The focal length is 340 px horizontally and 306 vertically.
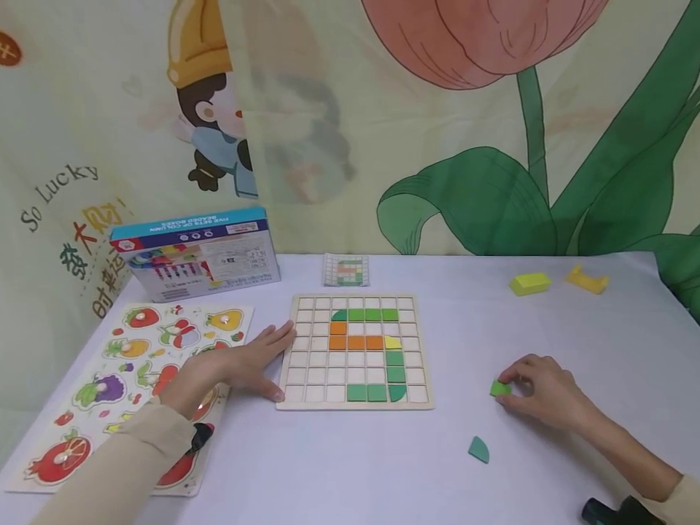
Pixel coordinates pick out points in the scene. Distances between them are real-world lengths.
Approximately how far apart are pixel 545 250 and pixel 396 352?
405mm

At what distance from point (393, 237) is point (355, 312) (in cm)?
18.7

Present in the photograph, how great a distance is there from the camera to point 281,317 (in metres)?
0.584

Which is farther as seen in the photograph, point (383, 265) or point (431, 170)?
point (383, 265)

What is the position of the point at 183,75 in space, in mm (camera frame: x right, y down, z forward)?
(-225, -282, 469)

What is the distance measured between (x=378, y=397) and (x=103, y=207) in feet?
2.116

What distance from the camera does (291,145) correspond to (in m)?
0.529

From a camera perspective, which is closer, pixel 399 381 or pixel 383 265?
pixel 399 381

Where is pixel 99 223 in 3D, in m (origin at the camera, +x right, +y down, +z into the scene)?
(-0.491, -0.084, 0.681)

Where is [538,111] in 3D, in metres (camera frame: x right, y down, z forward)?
(0.266, -0.237, 0.481)

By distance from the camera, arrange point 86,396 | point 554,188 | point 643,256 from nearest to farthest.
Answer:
point 86,396
point 554,188
point 643,256

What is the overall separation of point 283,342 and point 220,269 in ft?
0.603

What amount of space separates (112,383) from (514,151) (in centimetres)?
70.8

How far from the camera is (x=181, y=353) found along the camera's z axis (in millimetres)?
534

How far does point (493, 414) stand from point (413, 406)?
0.108 m

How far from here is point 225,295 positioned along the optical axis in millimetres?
621

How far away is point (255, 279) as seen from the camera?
0.629m

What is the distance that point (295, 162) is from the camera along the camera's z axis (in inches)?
21.73

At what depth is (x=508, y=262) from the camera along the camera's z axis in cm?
69.3

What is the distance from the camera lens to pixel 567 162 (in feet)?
1.805

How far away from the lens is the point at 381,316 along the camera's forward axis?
588mm

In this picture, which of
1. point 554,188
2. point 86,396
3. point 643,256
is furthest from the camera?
point 643,256

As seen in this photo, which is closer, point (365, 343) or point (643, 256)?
point (365, 343)
